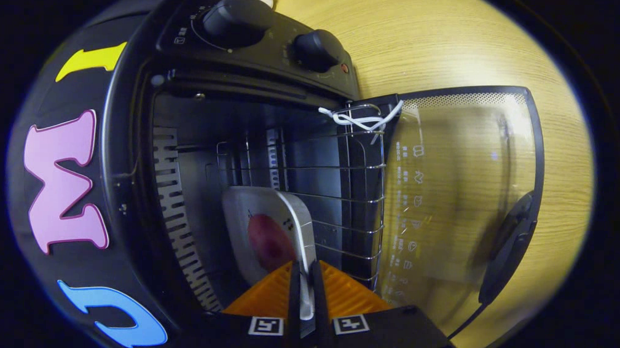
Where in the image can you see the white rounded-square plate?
[268, 213]

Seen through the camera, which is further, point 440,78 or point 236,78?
point 440,78

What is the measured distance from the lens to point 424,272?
139 mm

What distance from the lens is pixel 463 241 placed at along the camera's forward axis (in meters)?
0.122

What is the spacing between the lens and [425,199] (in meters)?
0.146

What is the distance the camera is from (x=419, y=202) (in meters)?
0.149

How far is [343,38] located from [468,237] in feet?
0.907

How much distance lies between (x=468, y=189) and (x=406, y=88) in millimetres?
116

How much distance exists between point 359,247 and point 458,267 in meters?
0.104

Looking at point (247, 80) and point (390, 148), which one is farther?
point (390, 148)

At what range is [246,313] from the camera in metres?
0.066

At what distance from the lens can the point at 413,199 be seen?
0.153 meters

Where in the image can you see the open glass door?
(459, 189)

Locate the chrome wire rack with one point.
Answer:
(348, 201)

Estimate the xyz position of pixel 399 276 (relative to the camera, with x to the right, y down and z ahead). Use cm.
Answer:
(8.8, 11.3, 15.2)

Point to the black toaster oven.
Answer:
(139, 78)

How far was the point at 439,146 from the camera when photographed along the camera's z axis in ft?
0.452

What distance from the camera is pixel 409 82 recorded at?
0.148 metres

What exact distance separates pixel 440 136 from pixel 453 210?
7.2 centimetres

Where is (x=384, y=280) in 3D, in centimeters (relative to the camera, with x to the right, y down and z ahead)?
(7.6, 12.1, 16.0)

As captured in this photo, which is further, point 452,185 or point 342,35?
point 342,35
